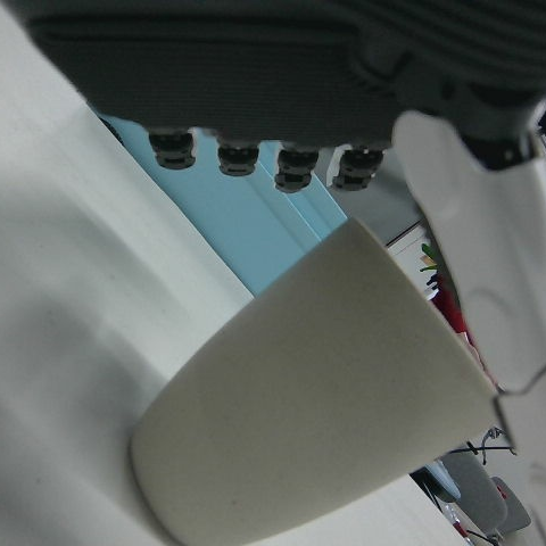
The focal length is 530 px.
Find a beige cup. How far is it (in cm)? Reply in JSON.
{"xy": [337, 383], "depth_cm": 13.5}
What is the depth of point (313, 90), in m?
0.083
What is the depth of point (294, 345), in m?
0.141
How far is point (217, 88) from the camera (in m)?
0.084
